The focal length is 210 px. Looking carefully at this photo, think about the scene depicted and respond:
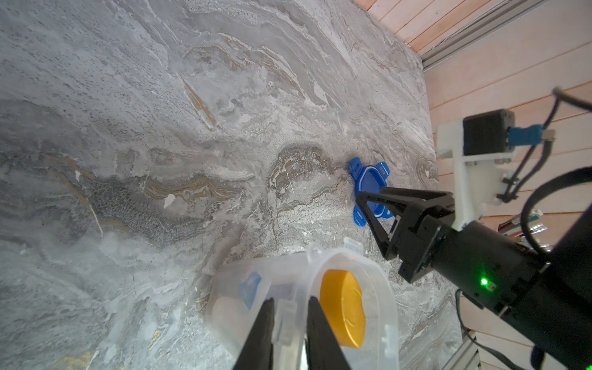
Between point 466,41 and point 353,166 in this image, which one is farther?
point 466,41

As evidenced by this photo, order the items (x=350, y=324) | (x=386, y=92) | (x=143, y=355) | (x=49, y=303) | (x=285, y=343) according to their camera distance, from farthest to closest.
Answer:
(x=386, y=92), (x=143, y=355), (x=49, y=303), (x=350, y=324), (x=285, y=343)

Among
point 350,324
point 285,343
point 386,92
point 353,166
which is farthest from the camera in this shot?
point 386,92

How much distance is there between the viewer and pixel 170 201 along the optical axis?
0.18 metres

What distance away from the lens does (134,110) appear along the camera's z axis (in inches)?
6.99

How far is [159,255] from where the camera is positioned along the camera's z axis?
0.17 m

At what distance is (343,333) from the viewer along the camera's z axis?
0.345 ft

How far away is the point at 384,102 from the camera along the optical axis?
0.42m

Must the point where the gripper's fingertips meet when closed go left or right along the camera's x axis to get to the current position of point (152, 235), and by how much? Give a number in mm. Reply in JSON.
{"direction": "left", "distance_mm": 116}

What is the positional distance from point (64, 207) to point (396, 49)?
2.021 ft

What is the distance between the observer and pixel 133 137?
175mm

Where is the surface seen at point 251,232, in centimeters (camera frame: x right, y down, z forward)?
(-4.2, 4.4, 22.3)

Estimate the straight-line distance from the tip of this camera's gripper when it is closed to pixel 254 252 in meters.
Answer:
0.13

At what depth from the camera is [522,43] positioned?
0.46 meters

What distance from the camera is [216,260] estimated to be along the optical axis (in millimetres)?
200

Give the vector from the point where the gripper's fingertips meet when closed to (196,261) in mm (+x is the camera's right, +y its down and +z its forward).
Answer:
(-86, 11, 94)

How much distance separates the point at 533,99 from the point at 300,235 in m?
0.60

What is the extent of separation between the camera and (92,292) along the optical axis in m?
0.15

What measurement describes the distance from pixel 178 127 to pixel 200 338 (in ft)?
0.59

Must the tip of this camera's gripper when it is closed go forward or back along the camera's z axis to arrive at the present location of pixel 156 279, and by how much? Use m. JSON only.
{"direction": "forward", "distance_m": 0.076}

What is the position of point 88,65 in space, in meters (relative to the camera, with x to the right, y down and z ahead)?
(-0.160, -0.092, 0.164)

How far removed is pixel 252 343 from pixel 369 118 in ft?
1.27

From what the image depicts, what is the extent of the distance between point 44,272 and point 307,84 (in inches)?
12.43

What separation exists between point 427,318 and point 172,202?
0.49 metres

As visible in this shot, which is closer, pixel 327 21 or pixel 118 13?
pixel 118 13

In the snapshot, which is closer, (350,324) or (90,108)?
(350,324)

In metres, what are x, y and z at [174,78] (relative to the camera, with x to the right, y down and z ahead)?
(-0.111, -0.099, 0.198)
